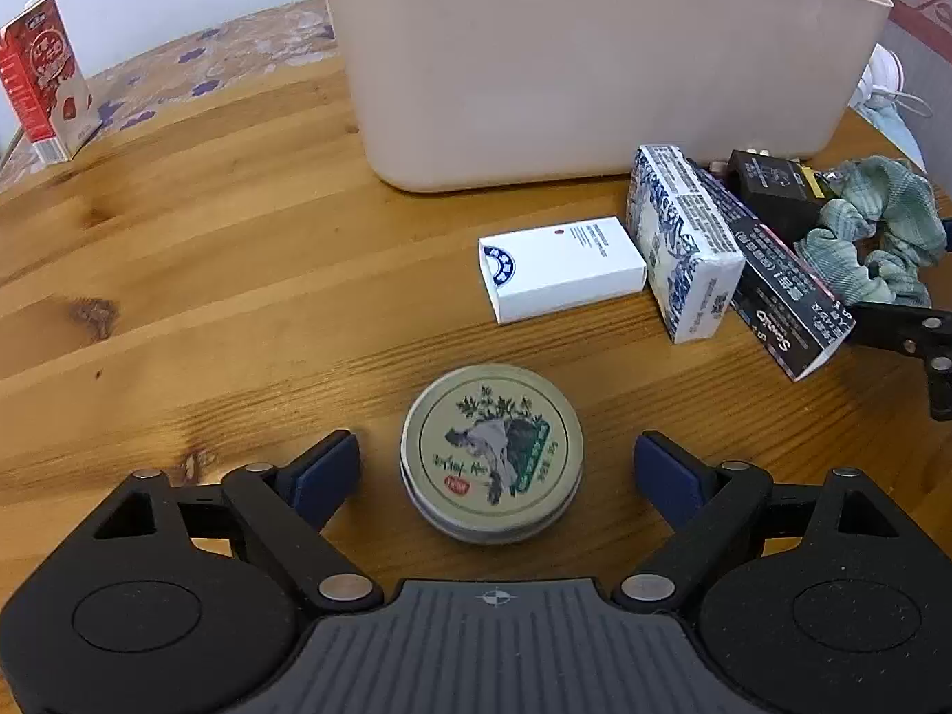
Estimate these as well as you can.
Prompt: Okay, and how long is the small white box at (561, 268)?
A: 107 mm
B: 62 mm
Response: B

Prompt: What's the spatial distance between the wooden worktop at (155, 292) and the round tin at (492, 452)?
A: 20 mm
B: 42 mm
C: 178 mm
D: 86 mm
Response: C

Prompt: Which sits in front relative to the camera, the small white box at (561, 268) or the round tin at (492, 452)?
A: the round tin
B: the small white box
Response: A

